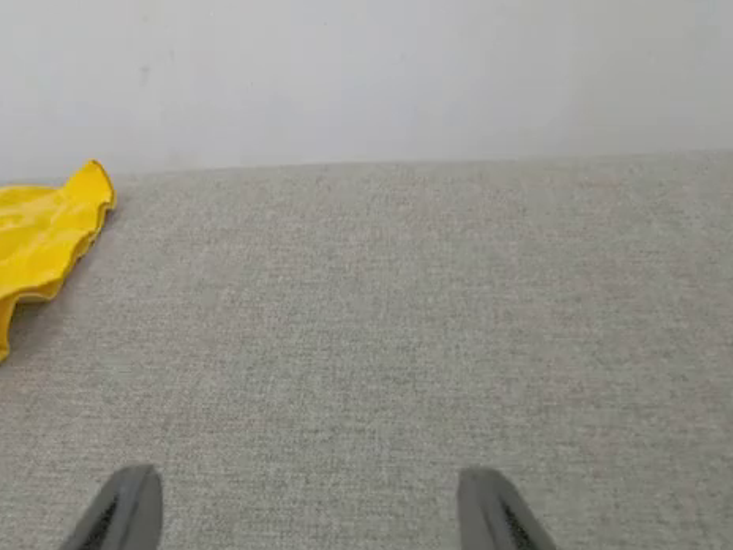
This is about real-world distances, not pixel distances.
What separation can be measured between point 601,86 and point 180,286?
0.277 m

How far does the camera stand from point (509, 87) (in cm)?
45.5

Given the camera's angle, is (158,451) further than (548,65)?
No

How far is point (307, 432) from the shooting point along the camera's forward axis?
0.206 meters

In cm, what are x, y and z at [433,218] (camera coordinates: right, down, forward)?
(2.6, -2.1, 32.0)

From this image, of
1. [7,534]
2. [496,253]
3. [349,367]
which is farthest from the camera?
[496,253]

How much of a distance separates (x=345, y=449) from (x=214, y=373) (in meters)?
0.051

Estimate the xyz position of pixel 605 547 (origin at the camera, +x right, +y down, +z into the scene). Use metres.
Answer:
(0.055, 0.062, 0.174)

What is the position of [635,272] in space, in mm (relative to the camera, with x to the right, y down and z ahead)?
(92, 0, 280)

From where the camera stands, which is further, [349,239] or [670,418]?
[349,239]

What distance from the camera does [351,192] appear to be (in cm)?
34.4

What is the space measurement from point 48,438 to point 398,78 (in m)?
0.309

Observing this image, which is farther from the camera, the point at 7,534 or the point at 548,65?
the point at 548,65

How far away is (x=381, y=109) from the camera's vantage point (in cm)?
46.5

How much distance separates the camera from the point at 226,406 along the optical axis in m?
0.214

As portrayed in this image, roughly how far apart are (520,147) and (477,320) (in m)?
0.238

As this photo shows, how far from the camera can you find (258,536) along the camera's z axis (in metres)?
0.174

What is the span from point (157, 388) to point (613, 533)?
13.0 centimetres

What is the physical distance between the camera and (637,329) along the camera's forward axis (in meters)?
0.250

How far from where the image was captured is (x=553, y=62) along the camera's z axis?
44.6 centimetres

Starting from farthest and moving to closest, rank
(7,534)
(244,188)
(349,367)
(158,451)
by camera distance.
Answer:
(244,188), (349,367), (158,451), (7,534)

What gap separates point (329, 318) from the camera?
10.05 inches

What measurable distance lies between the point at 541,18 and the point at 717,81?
0.100m
